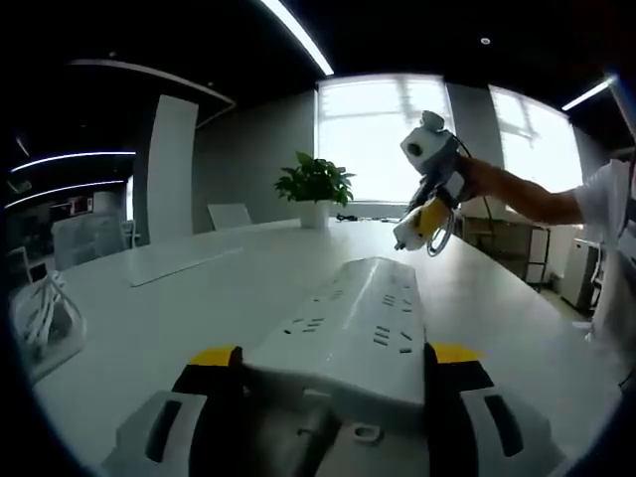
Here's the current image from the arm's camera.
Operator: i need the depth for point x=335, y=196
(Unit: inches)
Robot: approx. 36.9 in
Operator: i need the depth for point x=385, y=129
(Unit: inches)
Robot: approx. 84.8 in
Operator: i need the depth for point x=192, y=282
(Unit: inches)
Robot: approx. 10.1 in
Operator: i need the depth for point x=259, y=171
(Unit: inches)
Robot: approx. 104.2 in
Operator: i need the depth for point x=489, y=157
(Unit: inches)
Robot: approx. 69.3 in
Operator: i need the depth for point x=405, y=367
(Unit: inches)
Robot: approx. 3.2 in
